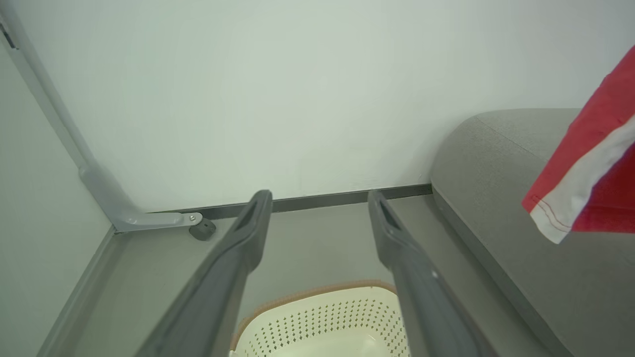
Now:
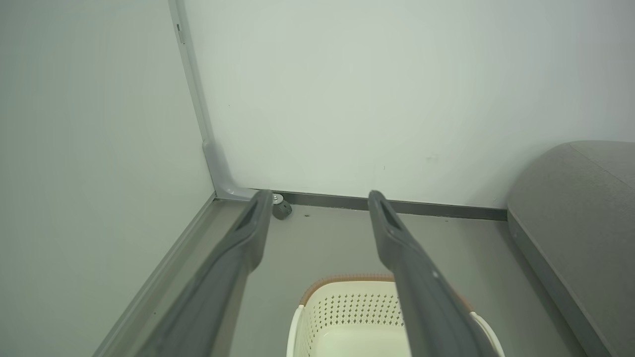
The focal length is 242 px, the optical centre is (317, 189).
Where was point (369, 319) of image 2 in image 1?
[320, 330]
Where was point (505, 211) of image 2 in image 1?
[429, 185]
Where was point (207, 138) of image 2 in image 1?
[84, 163]
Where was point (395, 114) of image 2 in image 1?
[309, 105]
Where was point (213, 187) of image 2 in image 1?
[109, 220]
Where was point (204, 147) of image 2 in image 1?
[82, 175]
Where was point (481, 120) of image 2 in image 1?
[395, 102]
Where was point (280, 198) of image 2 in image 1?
[198, 217]
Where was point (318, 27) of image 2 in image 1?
[196, 10]
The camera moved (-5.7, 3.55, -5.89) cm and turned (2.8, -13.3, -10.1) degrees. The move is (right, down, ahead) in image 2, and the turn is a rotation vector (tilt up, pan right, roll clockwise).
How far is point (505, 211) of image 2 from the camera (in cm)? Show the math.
Match in image 1: (429, 185)
Lens distortion: small
Corrected for the turn = (429, 185) rotated by (-2.8, 13.3, 10.1) degrees = (505, 225)
Shift in y = 225 - 211 = 14 px
Pixels from centre = 225 - 189 = 36 px
Depth = (focal length * move down - pixels from centre * move ahead) / shift = (242 * 3.55 - 36 * (-5.89)) / 14 = (859.1 - (-212.04)) / 14 = 1071.14 / 14 = 76.5 cm
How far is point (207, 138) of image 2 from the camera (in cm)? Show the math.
Match in image 1: (84, 163)
Lens distortion: too large to triangulate
Depth by eye: about 68.5 cm
